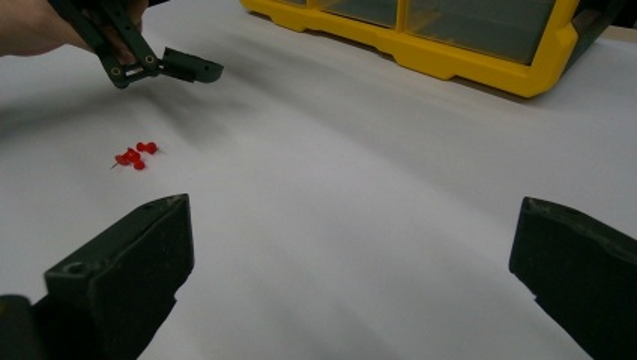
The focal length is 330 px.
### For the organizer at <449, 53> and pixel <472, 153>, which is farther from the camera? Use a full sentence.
Between the organizer at <449, 53> and pixel <472, 153>, the more distant from the lens is the organizer at <449, 53>.

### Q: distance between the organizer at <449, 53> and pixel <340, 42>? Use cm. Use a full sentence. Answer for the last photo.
In the real scene, the organizer at <449, 53> and pixel <340, 42> are separated by 13.2 cm, point to point.

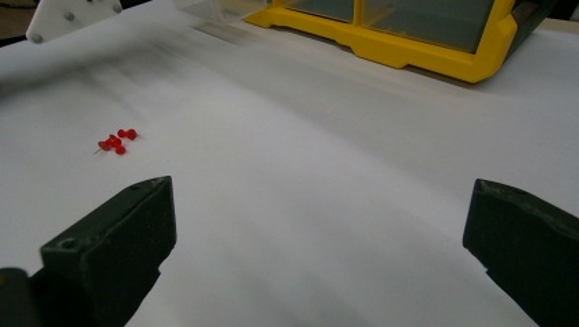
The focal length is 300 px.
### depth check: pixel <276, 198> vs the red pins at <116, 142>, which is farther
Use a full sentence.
In terms of distance to the camera, between pixel <276, 198> and the red pins at <116, 142> the larger belongs to the red pins at <116, 142>.

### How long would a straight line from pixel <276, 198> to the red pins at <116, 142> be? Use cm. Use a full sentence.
A string stretched from pixel <276, 198> to the red pins at <116, 142> would measure 15.0 cm.

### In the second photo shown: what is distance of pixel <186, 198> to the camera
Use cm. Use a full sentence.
In camera coordinates, pixel <186, 198> has a depth of 19.9 cm.

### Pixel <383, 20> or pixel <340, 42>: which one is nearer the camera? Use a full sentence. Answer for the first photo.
Between pixel <383, 20> and pixel <340, 42>, the lens is nearest to pixel <383, 20>.

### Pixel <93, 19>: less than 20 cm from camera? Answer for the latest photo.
No

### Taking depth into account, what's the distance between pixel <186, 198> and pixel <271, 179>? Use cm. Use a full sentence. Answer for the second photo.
Measured in 3D, the distance from pixel <186, 198> to pixel <271, 179> is 5.8 cm.

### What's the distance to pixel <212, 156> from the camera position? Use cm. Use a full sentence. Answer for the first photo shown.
The distance from the camera to pixel <212, 156> comes out to 24.4 cm.

